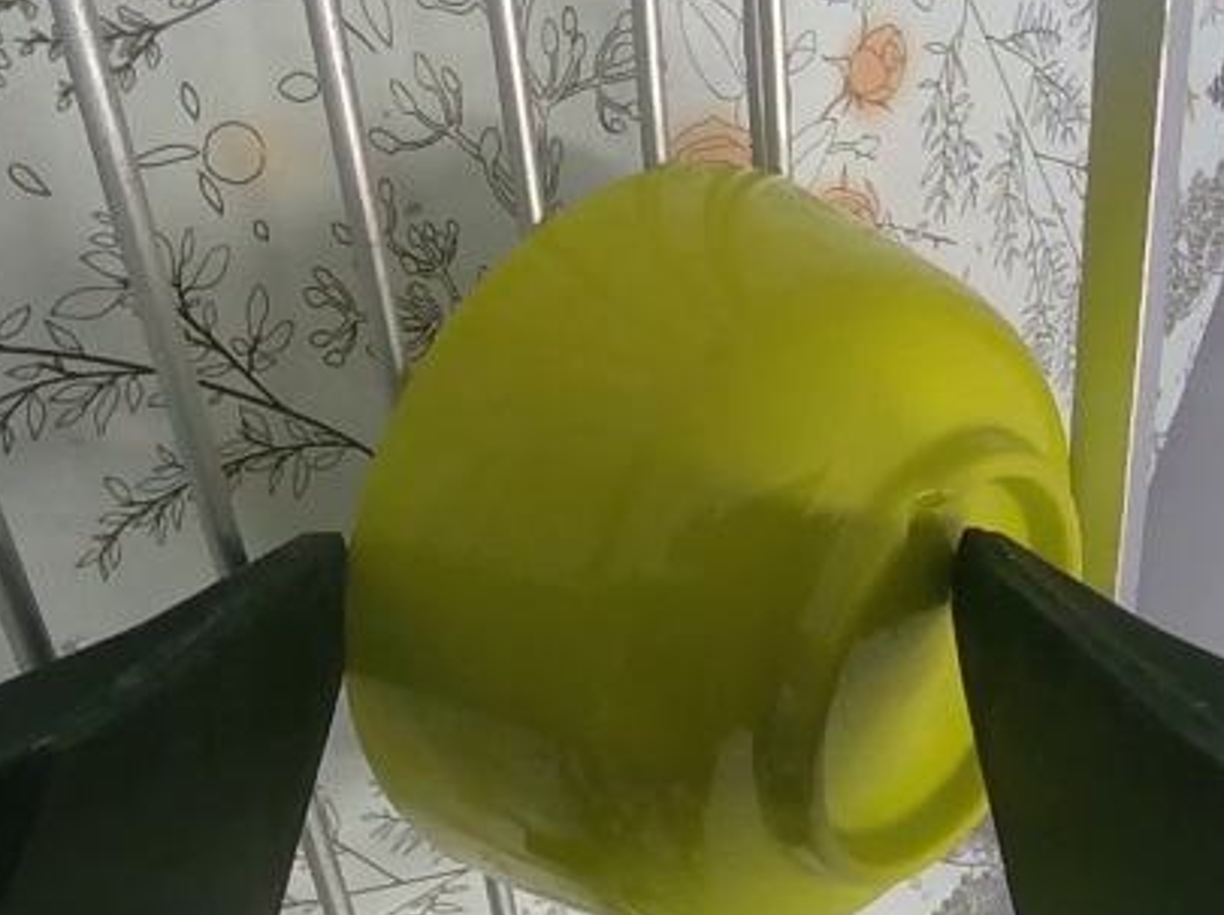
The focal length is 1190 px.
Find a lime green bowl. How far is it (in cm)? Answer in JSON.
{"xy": [693, 454], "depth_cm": 12.6}
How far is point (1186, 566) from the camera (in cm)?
44.4
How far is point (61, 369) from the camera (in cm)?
16.1
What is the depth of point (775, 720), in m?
0.128
